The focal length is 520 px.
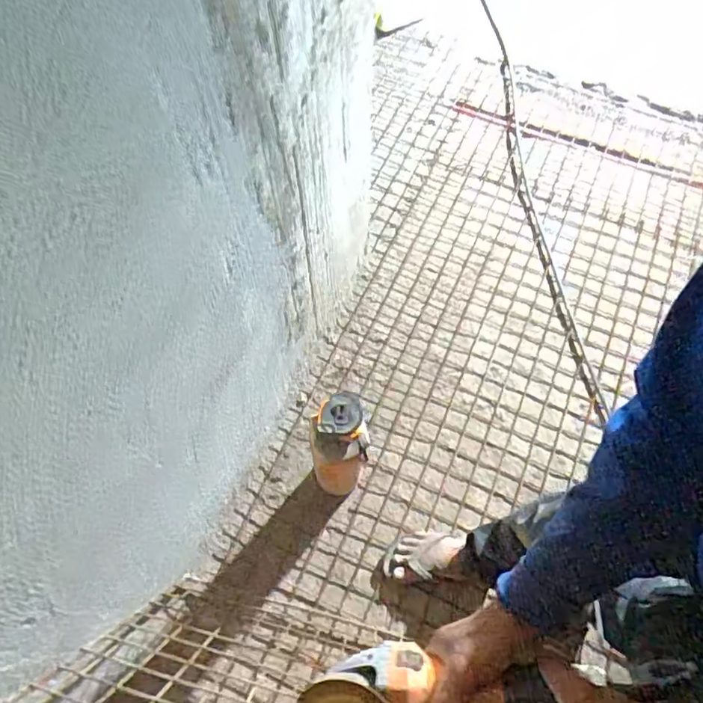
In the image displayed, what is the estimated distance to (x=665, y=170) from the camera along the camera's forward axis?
5.505 feet

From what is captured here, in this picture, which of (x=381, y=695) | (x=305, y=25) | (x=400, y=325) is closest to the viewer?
(x=381, y=695)

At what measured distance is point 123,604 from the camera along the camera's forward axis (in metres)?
0.92

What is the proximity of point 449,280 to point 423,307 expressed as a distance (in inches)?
4.81

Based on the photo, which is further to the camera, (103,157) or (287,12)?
(287,12)

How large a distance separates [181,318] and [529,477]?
0.94m

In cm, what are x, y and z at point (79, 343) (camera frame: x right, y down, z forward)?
(-28.3, -0.8, 54.3)

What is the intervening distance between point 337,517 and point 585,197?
1.23 metres

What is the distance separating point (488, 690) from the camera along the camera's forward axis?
45.2 cm

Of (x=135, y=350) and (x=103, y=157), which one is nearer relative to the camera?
(x=103, y=157)

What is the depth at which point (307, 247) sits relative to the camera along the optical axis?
3.454 ft

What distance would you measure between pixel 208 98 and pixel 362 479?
92.0 centimetres

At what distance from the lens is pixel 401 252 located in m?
1.57

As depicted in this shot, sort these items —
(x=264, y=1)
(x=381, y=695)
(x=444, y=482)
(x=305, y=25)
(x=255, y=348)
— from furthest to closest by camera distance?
(x=444, y=482) → (x=255, y=348) → (x=305, y=25) → (x=264, y=1) → (x=381, y=695)

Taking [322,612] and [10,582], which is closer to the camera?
[10,582]

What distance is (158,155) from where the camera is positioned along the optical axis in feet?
1.76

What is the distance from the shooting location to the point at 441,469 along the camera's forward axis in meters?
1.29

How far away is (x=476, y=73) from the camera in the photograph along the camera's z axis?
1.82 meters

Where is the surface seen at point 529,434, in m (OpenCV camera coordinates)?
(0.451, 0.209, 1.317)

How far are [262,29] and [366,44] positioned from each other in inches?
15.86

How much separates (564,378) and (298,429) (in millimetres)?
710

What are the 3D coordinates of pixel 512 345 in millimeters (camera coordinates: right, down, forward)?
(443, -17, 1431)

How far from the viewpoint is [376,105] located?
1.76 metres
